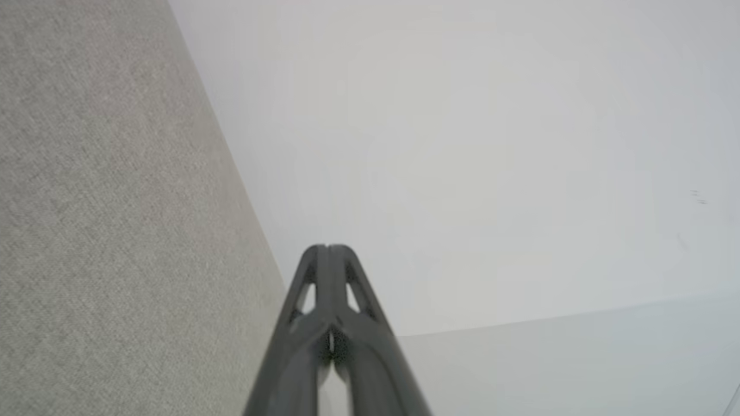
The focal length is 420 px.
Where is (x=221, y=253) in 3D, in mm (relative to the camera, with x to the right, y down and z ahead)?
(-115, 35, 317)

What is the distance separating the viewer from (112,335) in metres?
0.187

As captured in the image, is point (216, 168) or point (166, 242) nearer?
point (166, 242)

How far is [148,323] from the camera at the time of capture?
213 mm

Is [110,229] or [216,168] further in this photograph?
[216,168]

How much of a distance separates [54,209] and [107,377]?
0.079 m

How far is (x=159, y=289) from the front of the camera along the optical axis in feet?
0.744

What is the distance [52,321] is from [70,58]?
0.123m

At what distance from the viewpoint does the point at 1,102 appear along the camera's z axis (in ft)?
0.478

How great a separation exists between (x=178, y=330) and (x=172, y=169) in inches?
4.03

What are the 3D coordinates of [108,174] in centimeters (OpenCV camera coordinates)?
(-13.3, -1.7, 20.0)

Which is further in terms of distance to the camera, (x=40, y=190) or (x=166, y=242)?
(x=166, y=242)

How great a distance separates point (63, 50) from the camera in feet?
0.596

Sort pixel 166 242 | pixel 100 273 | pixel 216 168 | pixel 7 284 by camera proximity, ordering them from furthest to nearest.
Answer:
pixel 216 168 > pixel 166 242 > pixel 100 273 > pixel 7 284

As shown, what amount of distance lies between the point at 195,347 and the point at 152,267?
0.065 metres

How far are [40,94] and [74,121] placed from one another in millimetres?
20

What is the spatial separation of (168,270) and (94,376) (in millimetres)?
75

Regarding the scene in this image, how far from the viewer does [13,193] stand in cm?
14.6

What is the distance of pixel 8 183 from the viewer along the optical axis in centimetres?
14.4

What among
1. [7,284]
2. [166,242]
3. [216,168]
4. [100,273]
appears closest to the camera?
[7,284]

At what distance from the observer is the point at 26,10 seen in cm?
16.3

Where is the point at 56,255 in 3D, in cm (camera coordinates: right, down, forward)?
(-13.0, 2.0, 16.2)

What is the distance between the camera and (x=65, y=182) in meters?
0.172
